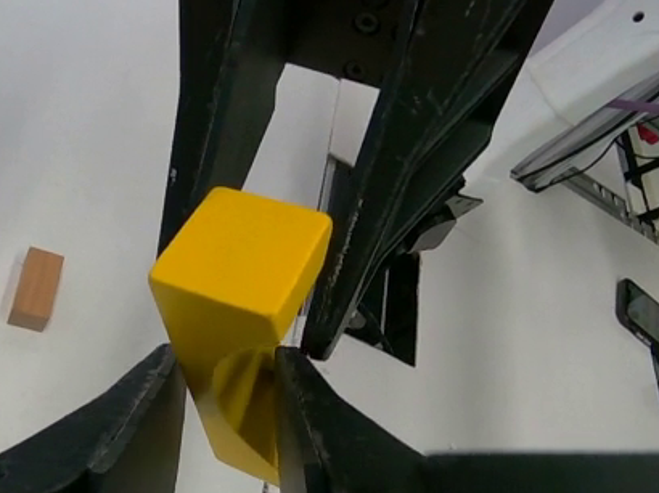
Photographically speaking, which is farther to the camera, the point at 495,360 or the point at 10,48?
the point at 495,360

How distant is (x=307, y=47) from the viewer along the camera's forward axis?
0.540ft

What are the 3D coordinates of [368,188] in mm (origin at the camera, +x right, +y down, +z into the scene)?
(7, -10, 114)

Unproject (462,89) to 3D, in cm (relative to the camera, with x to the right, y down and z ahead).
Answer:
(2.2, -2.6, 11.0)

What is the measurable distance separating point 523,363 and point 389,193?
62.0 centimetres

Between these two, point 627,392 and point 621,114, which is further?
point 627,392

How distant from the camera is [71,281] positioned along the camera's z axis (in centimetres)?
43.6

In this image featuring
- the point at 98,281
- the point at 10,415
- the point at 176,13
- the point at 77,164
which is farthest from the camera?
the point at 176,13

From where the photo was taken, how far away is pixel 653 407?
31.16 inches

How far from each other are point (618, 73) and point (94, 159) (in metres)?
0.390

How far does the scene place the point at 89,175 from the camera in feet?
1.610

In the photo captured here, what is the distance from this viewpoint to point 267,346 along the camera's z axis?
110 mm

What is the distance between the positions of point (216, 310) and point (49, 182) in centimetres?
41.7

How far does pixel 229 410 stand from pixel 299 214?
51mm

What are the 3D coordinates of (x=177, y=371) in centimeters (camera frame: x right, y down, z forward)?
(-3.3, 2.7, 13.2)

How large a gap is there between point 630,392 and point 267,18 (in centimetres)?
78.1

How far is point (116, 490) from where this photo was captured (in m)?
0.077

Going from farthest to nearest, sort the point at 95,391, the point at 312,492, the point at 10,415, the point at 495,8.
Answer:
1. the point at 95,391
2. the point at 10,415
3. the point at 495,8
4. the point at 312,492

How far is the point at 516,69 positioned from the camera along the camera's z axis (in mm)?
152

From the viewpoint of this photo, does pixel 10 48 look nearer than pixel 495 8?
No

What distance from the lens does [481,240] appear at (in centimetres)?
75.8

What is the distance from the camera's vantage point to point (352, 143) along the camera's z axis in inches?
27.84

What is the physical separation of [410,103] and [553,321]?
2.300 ft
